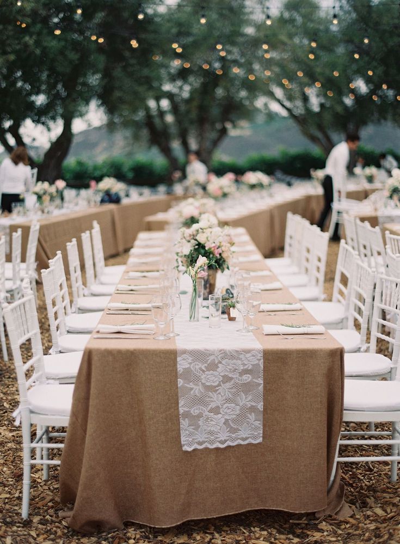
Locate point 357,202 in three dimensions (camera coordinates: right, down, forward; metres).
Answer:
(2.54, -1.12, 9.84)

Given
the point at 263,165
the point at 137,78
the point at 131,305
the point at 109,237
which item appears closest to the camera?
the point at 131,305

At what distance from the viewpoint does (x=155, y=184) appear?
19.2m

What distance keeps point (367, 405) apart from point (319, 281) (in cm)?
236

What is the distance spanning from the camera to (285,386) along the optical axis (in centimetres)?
257

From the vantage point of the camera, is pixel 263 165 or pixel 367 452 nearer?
pixel 367 452

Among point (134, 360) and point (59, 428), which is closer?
point (134, 360)

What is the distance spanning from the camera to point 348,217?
6375mm

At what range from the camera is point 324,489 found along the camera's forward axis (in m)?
2.61

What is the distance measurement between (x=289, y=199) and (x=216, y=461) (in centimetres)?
896

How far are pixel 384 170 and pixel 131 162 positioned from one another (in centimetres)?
830

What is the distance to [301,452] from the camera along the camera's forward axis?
8.46 ft

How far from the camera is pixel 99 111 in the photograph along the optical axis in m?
13.0

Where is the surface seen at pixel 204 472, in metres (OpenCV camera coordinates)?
(0.02, 0.85, 2.58)

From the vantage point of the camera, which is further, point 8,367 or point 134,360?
point 8,367

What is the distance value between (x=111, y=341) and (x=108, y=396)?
24 centimetres

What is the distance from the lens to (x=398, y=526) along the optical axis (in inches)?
101

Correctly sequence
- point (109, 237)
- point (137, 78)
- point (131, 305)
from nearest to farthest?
point (131, 305), point (109, 237), point (137, 78)

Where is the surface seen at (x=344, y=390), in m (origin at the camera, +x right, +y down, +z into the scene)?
(0.67, 0.55, 2.82)

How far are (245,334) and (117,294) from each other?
1.19 metres

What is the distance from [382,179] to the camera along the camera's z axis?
14297 mm

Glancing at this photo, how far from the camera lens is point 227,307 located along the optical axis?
3.10 meters

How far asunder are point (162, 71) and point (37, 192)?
772cm
